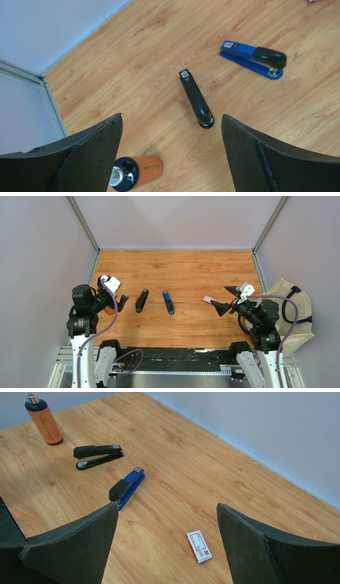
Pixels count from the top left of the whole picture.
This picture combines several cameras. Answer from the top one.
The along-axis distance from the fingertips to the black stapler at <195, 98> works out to 15 centimetres.
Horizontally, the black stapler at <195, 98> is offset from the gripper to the right.
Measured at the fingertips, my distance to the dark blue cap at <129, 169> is 18 centimetres.
